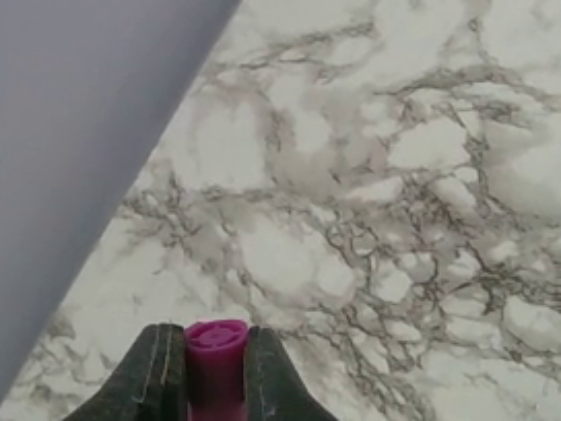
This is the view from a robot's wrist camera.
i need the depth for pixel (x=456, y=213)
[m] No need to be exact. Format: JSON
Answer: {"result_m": 0.49}
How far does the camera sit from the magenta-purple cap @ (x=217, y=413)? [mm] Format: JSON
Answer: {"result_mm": 144}
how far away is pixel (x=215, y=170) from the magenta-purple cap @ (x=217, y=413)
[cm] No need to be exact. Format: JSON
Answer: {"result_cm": 50}
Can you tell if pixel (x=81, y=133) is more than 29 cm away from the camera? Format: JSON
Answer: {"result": true}
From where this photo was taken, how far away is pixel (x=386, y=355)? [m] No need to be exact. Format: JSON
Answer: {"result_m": 0.47}
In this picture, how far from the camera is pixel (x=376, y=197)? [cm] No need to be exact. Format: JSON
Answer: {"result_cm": 53}
